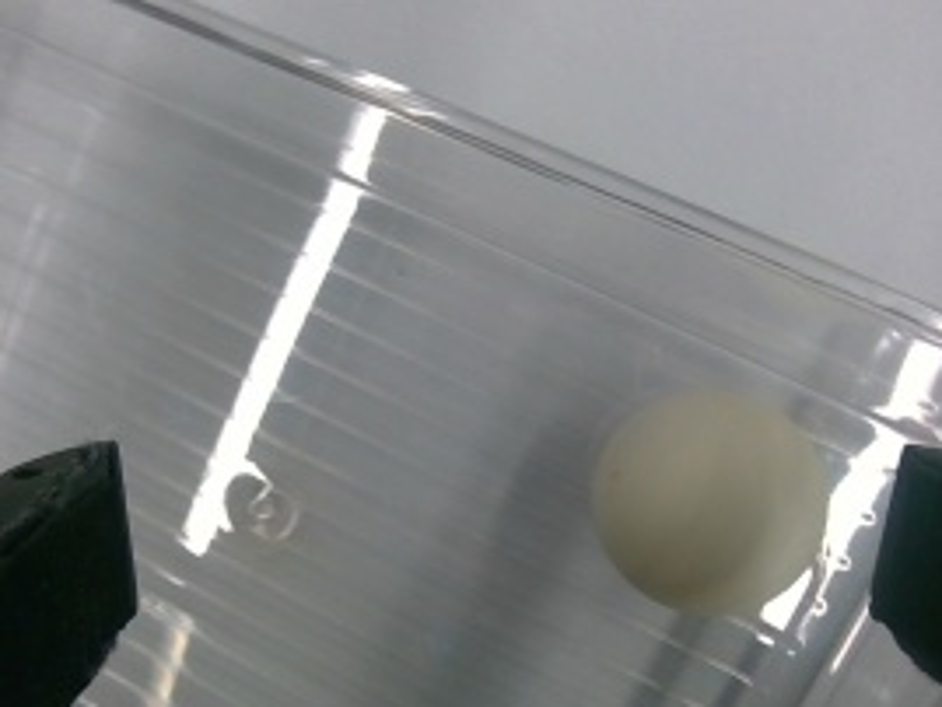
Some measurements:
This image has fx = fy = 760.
What distance is the white ball near [716, 442] from the camera at (cm)? A rough figure will do.

14

Find the true width of the white ball near [716, 442]. (Unit: cm) A rough figure will do.

4

